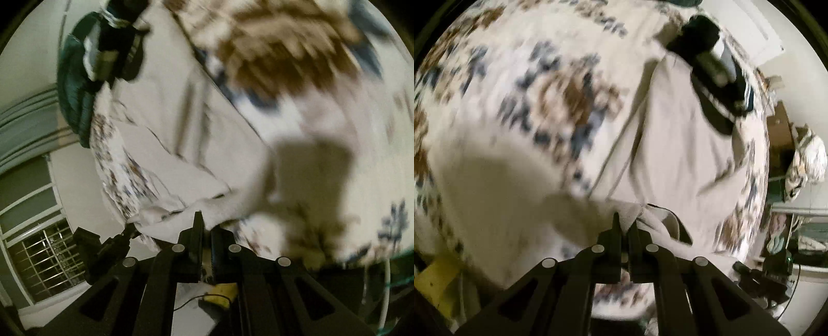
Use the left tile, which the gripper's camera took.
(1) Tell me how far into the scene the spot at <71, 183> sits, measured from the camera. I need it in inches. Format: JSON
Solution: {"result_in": 42.9}
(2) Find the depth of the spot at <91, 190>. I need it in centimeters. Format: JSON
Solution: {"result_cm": 118.9}
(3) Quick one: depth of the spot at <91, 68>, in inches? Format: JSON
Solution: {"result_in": 10.9}
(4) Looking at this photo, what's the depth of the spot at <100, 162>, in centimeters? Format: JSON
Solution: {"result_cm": 87.6}
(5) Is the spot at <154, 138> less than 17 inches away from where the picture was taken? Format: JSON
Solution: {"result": true}
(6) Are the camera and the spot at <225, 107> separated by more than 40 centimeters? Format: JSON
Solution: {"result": false}
